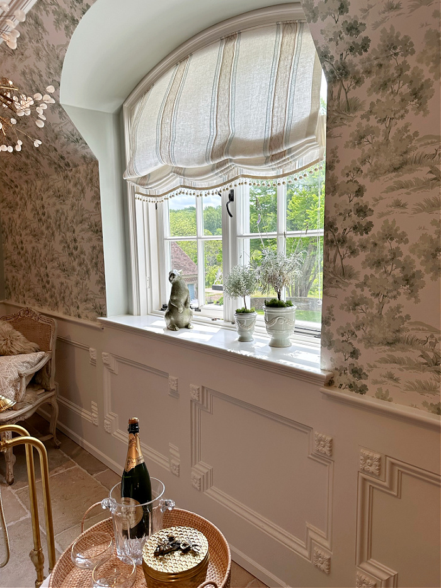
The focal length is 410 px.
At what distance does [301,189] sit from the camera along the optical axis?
2010mm

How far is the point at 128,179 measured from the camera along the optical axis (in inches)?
103

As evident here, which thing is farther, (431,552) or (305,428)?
(305,428)

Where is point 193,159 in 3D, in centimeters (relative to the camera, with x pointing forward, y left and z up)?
(214, 14, 70)

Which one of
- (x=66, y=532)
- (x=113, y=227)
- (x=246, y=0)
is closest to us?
(x=246, y=0)

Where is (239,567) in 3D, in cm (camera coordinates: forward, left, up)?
(199, -9, -132)

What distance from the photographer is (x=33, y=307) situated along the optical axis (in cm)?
378

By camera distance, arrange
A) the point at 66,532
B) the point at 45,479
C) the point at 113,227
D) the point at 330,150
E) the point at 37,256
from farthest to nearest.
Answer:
1. the point at 37,256
2. the point at 113,227
3. the point at 66,532
4. the point at 330,150
5. the point at 45,479

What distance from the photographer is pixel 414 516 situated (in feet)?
4.42

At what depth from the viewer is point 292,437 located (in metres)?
1.73

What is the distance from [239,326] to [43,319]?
75.7 inches

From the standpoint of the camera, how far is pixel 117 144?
2.79 m

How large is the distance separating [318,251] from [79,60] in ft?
5.56

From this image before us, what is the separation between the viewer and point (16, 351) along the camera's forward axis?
118 inches

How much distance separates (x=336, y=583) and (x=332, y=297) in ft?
3.62

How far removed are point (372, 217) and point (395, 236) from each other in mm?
107

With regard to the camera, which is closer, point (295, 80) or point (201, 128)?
point (295, 80)

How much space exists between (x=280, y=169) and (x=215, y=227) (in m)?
0.71

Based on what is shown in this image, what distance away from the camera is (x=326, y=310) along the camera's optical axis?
157cm

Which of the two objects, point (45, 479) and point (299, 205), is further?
point (299, 205)

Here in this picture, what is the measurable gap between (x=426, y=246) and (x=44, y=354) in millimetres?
2622

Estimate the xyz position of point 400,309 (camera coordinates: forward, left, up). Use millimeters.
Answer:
(1351, -589, -52)

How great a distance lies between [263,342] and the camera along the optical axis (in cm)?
205
